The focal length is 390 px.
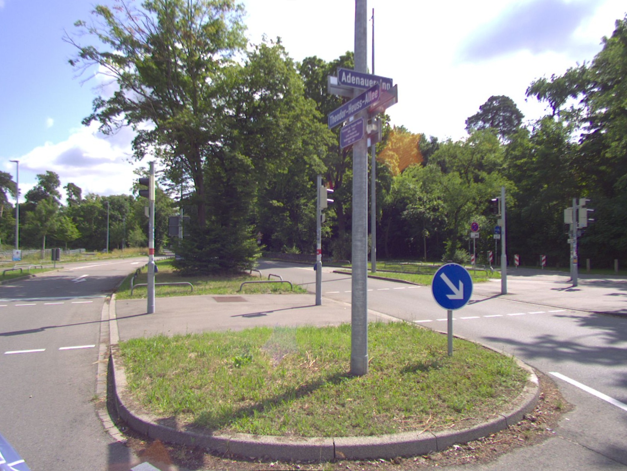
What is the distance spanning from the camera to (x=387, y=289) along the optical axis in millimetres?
15566

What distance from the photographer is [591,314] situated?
967 cm

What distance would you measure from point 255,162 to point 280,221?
112 ft

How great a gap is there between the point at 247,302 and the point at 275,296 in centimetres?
204

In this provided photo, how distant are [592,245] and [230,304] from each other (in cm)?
2945

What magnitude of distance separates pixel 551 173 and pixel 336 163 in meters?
17.1

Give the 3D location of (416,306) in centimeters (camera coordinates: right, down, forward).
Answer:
(288, 193, 1116)

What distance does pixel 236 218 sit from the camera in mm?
20170

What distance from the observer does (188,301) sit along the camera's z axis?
1138cm

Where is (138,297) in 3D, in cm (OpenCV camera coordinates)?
(-551, 190, 1207)

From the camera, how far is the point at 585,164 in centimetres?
3206

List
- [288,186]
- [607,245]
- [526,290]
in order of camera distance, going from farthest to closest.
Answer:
[288,186], [607,245], [526,290]

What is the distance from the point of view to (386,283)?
1790 cm

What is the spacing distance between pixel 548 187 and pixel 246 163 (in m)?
33.8

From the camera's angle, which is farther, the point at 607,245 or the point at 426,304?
the point at 607,245

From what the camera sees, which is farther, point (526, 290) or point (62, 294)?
point (526, 290)

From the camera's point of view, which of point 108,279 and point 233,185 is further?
point 108,279

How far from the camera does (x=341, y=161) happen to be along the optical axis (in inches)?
1430

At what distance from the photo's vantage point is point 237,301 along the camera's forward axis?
11.7 m

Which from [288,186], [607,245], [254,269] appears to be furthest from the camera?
[288,186]

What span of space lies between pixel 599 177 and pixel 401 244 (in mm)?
27975

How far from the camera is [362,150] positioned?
446cm

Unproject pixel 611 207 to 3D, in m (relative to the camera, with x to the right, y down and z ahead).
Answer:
(21.05, -1.93, 28.86)
